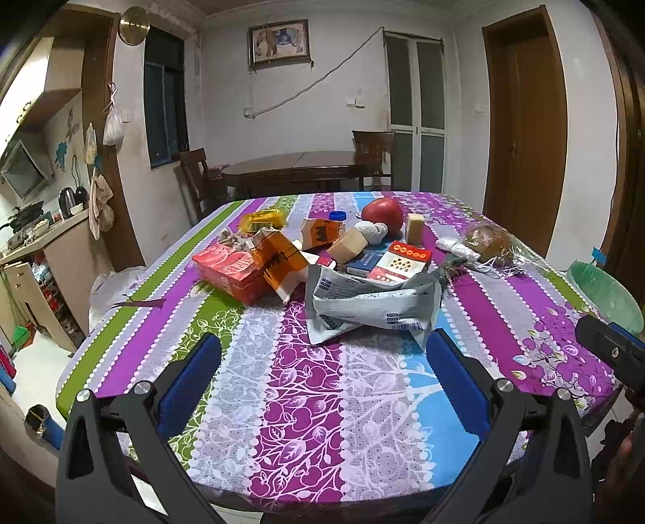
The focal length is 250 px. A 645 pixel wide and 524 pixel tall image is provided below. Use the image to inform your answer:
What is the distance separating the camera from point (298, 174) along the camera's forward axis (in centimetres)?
131.3

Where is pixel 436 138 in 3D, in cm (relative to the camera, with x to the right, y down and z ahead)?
(120.7, -139.2, 222.2)

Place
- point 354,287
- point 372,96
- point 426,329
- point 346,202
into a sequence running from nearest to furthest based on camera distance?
1. point 426,329
2. point 354,287
3. point 346,202
4. point 372,96

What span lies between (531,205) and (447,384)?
2248 millimetres

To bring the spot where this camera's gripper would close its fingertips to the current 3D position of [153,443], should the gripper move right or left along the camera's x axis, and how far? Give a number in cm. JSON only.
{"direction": "left", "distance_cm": 4.3}

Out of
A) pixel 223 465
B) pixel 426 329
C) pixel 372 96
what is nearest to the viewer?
pixel 223 465

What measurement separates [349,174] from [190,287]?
1161 millimetres

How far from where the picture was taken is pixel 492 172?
5.706 ft

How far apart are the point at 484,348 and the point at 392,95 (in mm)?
2633

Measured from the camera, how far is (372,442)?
143 millimetres

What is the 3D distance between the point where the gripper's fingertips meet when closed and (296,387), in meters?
0.095

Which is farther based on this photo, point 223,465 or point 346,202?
point 346,202

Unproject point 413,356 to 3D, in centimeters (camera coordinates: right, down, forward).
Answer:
(8.3, 8.4, 21.2)

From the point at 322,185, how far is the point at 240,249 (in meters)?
1.100

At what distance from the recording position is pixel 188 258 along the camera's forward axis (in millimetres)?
426

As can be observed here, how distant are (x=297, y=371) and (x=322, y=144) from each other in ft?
7.989

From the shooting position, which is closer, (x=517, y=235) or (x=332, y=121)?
(x=517, y=235)

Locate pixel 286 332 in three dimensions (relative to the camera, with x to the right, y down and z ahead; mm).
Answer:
(-41, 69, 251)

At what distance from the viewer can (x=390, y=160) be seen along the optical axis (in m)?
2.290

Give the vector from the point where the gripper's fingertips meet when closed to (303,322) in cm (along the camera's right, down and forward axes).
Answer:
(-2.4, 2.6, 13.5)

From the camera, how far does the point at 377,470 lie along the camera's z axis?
0.403 ft

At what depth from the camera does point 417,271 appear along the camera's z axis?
280mm

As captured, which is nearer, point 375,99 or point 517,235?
point 517,235

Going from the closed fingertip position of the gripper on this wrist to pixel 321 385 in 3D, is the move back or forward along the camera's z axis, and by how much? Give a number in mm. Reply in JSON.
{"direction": "forward", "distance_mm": 62}

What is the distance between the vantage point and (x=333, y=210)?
2.022ft

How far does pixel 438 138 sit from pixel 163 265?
2.757 m

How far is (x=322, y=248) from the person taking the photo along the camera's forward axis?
42.1 centimetres
